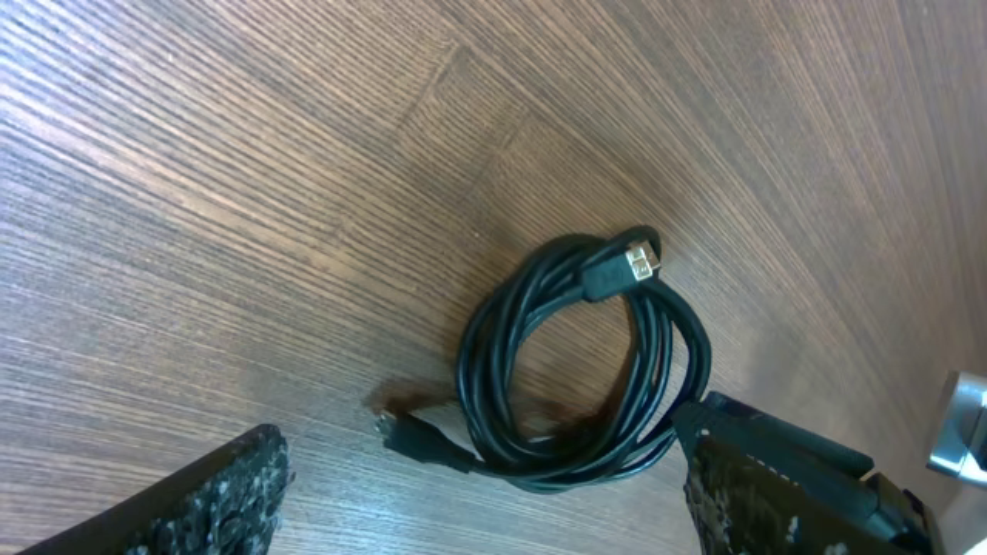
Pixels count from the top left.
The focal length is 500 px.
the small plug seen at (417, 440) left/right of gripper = Left
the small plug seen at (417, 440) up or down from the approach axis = Down
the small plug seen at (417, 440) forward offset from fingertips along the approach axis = 87 mm
